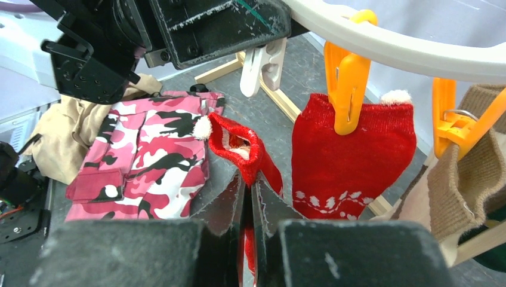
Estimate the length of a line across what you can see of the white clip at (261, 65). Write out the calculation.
Actual span: about 2.3 cm
Endpoints: (243, 63), (282, 69)
Apparent span = sqrt((282 - 243)^2 + (69 - 63)^2) = 39 px
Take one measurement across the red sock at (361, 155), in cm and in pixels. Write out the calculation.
Actual span: about 8.1 cm
Endpoints: (292, 157), (413, 154)
Apparent span = sqrt((413 - 292)^2 + (157 - 154)^2) = 121 px
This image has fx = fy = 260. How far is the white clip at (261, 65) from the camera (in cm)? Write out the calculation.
Distance from the camera = focal length * actual span / apparent span = 260 * 2.3 / 39 = 15.3 cm
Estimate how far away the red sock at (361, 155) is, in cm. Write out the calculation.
Distance from the camera = focal length * actual span / apparent span = 260 * 8.1 / 121 = 17.4 cm
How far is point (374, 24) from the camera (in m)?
0.111
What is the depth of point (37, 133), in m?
0.591
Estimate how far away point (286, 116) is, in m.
0.571
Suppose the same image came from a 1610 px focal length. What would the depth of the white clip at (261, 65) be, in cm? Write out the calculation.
Distance from the camera = focal length * actual span / apparent span = 1610 * 2.3 / 39 = 94.9 cm
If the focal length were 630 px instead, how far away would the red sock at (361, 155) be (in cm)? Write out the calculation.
Distance from the camera = focal length * actual span / apparent span = 630 * 8.1 / 121 = 42.2 cm
